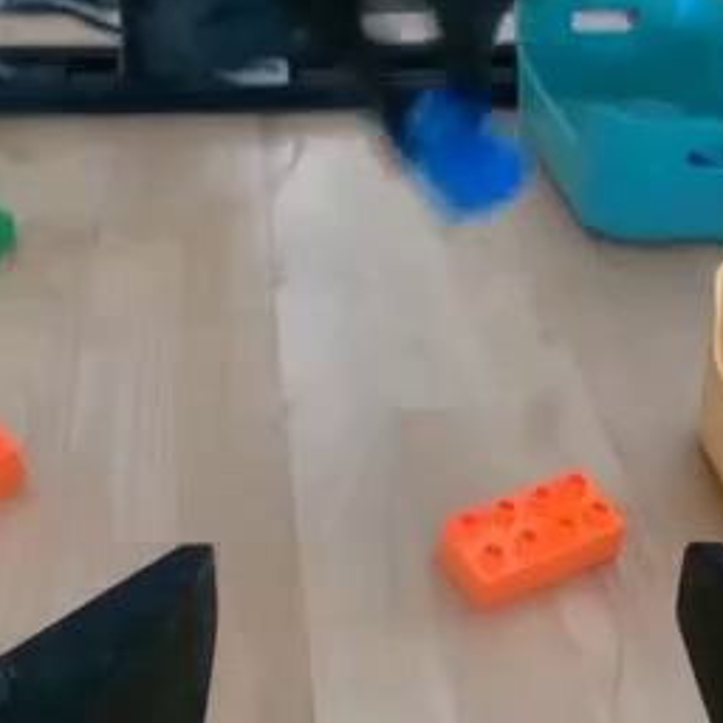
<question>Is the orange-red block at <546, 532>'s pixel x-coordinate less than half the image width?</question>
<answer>no</answer>
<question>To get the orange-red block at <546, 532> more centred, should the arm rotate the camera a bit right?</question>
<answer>yes</answer>
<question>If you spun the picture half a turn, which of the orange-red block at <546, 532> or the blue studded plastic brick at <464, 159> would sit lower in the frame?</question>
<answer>the blue studded plastic brick</answer>
